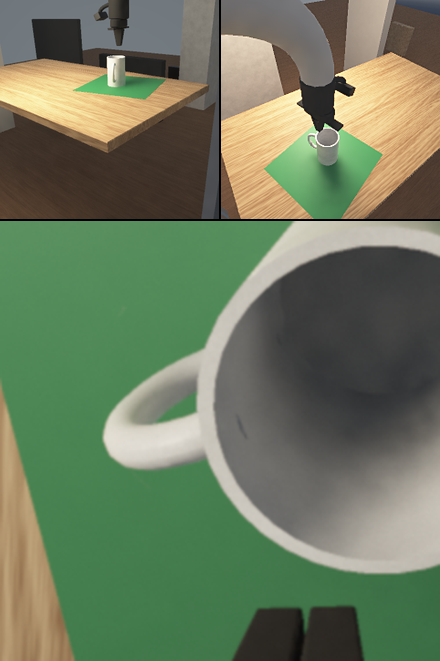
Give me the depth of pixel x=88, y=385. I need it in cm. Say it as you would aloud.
twenty-seven centimetres
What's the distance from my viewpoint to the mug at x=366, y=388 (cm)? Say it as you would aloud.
twenty-five centimetres
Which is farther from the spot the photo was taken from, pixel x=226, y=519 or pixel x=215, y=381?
pixel x=226, y=519
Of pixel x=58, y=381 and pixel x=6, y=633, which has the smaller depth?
pixel x=58, y=381
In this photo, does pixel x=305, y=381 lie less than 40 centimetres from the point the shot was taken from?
yes
